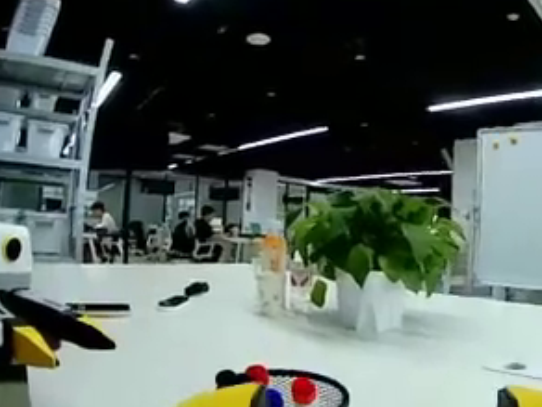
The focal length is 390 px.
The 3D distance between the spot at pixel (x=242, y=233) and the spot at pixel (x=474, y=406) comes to 5.34 m.
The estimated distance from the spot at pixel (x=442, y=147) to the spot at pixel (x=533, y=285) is 4.05 m.
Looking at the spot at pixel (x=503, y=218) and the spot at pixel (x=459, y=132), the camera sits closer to the spot at pixel (x=503, y=218).
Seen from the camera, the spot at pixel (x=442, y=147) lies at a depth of 4.81 m.
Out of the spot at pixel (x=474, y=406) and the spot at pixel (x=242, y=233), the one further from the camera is the spot at pixel (x=242, y=233).
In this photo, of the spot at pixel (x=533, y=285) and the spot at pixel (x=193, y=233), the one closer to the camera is the spot at pixel (x=533, y=285).
